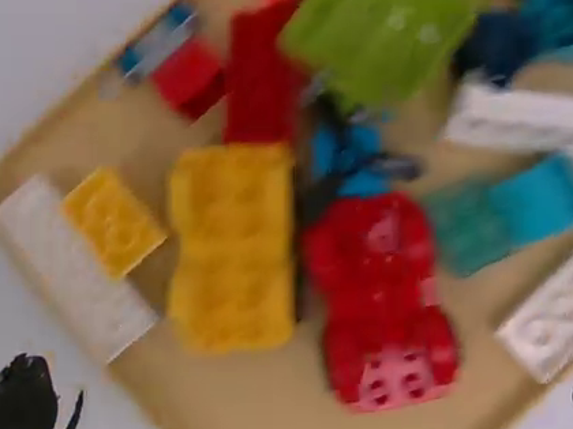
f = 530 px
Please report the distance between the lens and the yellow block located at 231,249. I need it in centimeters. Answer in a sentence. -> The camera sees the yellow block located at 231,249 at a depth of 24.5 centimeters.
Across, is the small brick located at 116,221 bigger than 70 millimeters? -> No
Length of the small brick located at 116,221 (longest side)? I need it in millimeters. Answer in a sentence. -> Along its longest axis, the small brick located at 116,221 measures 49 millimeters.
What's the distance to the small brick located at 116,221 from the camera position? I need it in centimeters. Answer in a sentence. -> The camera sees the small brick located at 116,221 at a depth of 26.2 centimeters.
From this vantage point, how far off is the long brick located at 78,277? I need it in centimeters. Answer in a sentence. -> The distance from the camera to the long brick located at 78,277 is 26.9 centimeters.
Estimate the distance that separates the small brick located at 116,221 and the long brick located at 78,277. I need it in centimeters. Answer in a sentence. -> The 3D distance between the small brick located at 116,221 and the long brick located at 78,277 comes to 3.7 centimeters.
